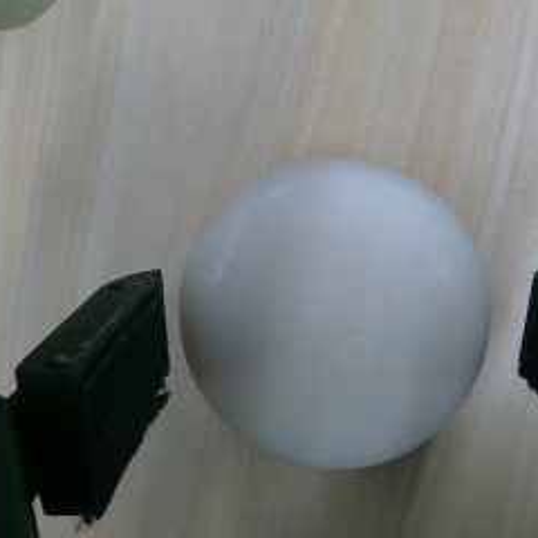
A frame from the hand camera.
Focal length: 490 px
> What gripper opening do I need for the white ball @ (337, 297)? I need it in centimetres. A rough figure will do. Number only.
6
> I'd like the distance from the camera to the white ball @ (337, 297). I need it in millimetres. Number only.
96
